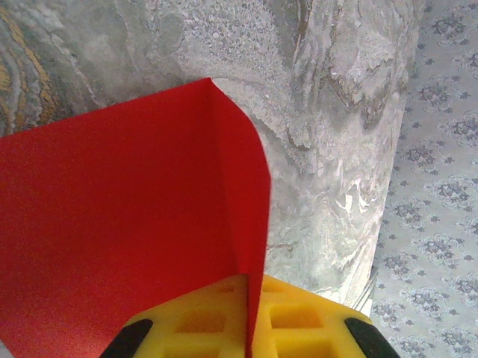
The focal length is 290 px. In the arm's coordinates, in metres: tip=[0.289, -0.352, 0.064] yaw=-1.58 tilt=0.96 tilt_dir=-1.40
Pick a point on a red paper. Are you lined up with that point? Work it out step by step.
Red paper: pixel (135, 201)
Spot straight below the gripper: (161, 249)
Error right in the image ≈ -0.008 m
Error up in the image ≈ 0.023 m
Image right, in the arm's axes = (cos(yaw), sin(yaw)) = (cos(-1.58), sin(-1.58)) = (-0.009, -1.000)
Image up, in the arm's axes = (-sin(yaw), cos(yaw)) = (1.000, -0.009)
Move = error right × image right + error up × image up = -0.008 × (-0.009, -1.000) + 0.023 × (1.000, -0.009) = (0.023, 0.008) m
Goal = tip + move = (0.289, -0.352) + (0.023, 0.008) = (0.312, -0.344) m
Length of the move = √(0.023² + 0.008²) = 0.024 m
Lined up (within 0.02 m)? 0.024 ≥ 0.02, so no
